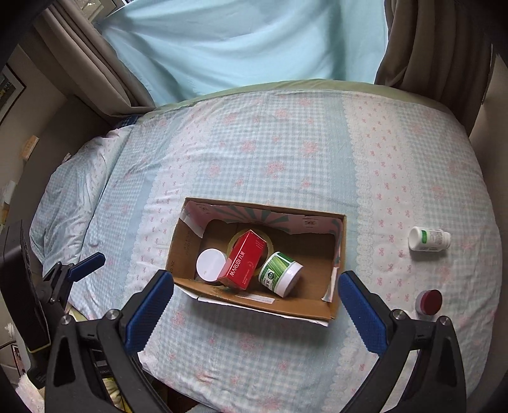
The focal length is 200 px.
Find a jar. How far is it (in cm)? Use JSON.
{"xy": [209, 260], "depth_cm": 38.4}
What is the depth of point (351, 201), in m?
0.38
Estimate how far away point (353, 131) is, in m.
0.44
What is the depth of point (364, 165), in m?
0.40
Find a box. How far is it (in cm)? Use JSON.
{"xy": [178, 253], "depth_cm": 37.5}
